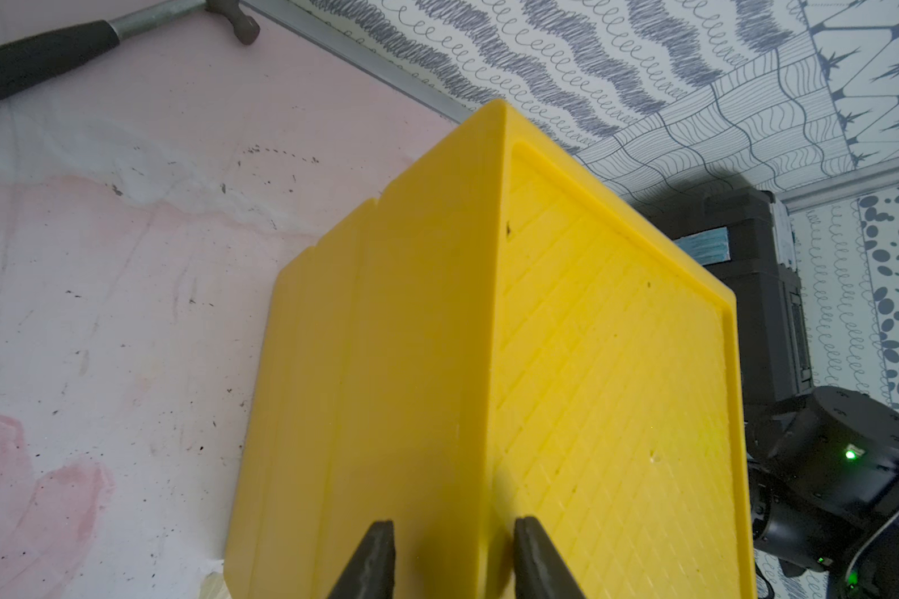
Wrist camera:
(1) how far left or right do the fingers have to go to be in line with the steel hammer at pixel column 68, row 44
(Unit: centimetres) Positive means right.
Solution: -21.6
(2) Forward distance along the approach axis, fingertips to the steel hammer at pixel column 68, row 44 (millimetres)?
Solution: 194
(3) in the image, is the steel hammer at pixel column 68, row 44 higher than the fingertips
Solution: yes
